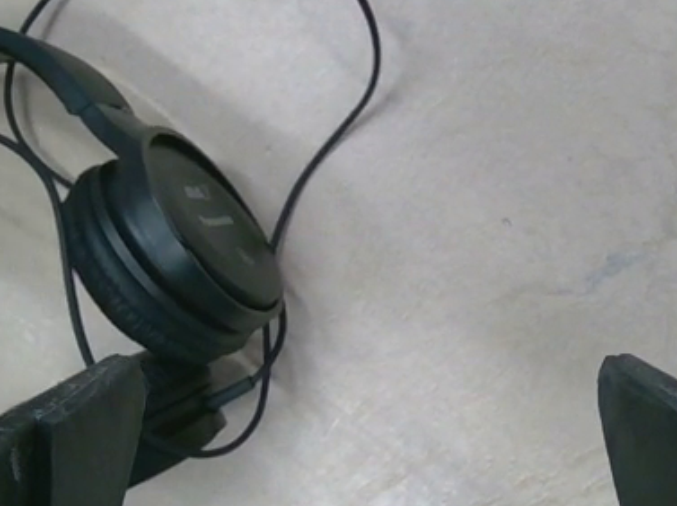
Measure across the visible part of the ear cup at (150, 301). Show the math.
Actual size ≈ 5.6 cm
Opposite edges: (63, 220), (213, 360)
Size in pixels = √((213 - 63)² + (360 - 220)²) = 205 px
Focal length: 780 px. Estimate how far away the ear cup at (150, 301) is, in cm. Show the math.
Distance from the camera = focal length · actual size / size in pixels = 780 · 5.6 / 205 = 21.3 cm
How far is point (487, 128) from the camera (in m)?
0.25
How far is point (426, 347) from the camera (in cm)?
26.2
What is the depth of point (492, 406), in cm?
26.0
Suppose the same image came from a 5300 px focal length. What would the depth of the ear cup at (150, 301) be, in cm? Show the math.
Distance from the camera = focal length · actual size / size in pixels = 5300 · 5.6 / 205 = 144.8 cm
